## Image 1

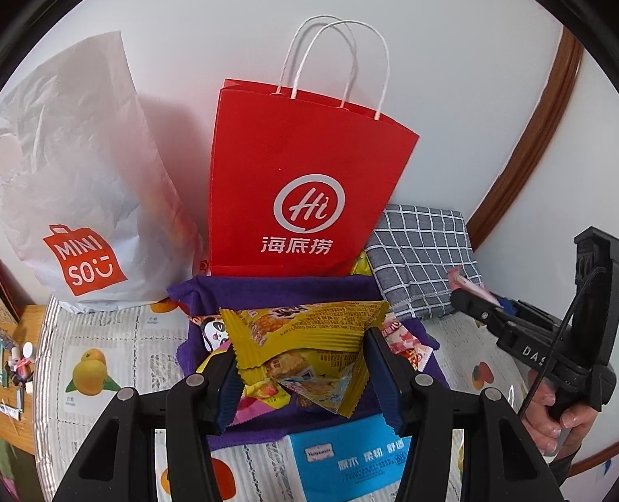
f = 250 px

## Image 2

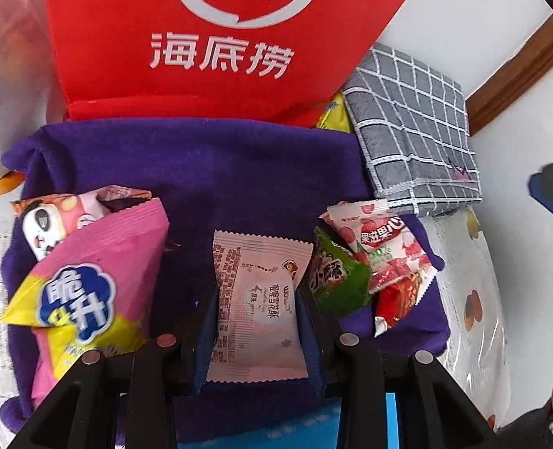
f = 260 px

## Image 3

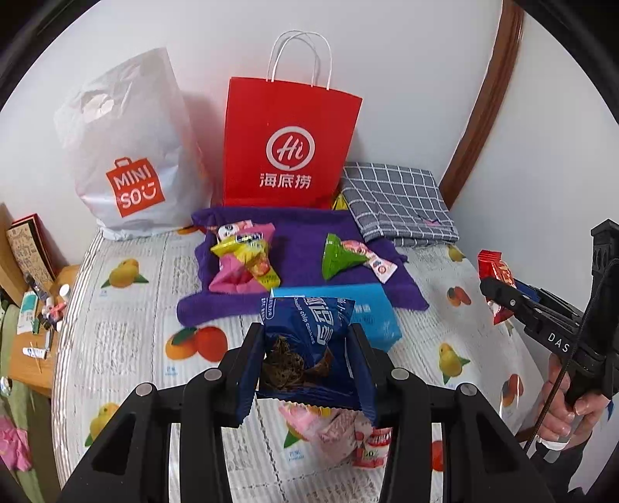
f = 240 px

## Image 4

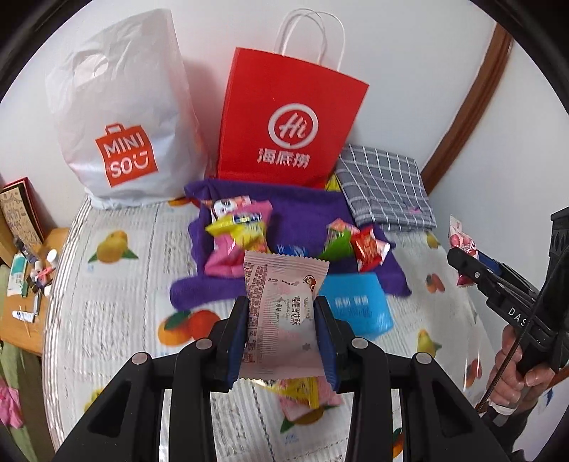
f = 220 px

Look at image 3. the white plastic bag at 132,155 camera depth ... 248 millimeters
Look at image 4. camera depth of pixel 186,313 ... 246 millimeters
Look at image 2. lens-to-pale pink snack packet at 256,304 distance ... 107 millimeters
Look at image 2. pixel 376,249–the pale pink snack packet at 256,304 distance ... 105 millimeters
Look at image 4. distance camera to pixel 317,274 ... 130 millimeters
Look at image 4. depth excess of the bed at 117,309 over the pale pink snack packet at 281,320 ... 111 millimeters
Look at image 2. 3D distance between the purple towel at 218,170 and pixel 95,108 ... 111 millimeters
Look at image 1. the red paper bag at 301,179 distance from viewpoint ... 253 millimeters
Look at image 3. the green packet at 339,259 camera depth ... 368 millimeters
